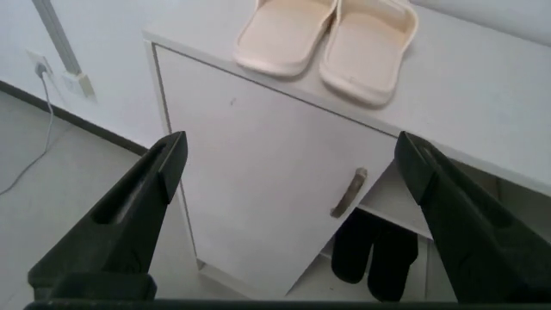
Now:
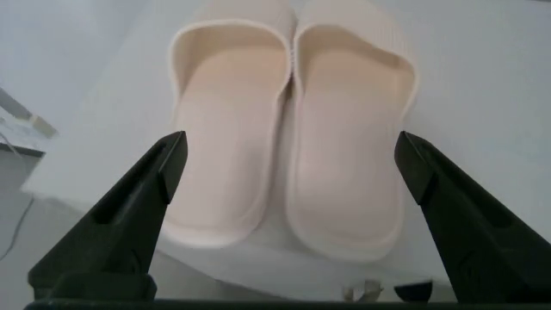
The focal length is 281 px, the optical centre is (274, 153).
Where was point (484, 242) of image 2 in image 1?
on the gripper
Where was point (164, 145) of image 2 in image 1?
on the gripper
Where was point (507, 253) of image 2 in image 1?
on the gripper
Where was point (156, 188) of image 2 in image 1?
on the gripper
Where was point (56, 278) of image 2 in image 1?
on the gripper
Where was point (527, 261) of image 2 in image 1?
on the gripper
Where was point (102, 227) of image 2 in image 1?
on the gripper
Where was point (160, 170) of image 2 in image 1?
on the gripper
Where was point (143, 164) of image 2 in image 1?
on the gripper
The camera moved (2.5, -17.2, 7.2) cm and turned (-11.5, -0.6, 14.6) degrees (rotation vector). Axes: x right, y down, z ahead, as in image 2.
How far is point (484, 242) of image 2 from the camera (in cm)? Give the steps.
Match in image 1: it moves with the camera, so can't triangulate
Depth by eye ≈ 7.0 cm
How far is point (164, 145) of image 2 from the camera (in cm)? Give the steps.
Match in image 1: it moves with the camera, so can't triangulate
Depth by eye ≈ 10.7 cm
